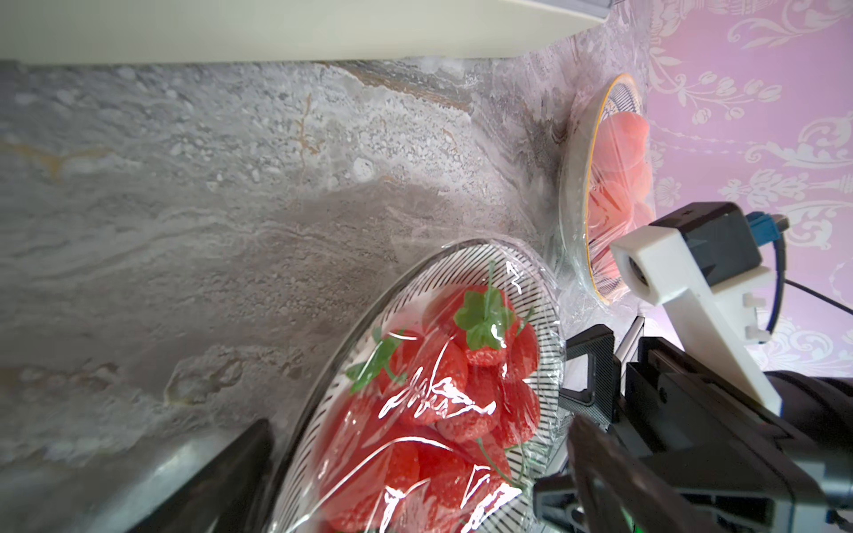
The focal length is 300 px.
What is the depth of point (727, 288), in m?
0.133
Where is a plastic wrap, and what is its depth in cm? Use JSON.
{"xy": [605, 165], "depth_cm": 26.9}
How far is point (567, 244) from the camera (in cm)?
27.1
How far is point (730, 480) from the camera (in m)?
0.104
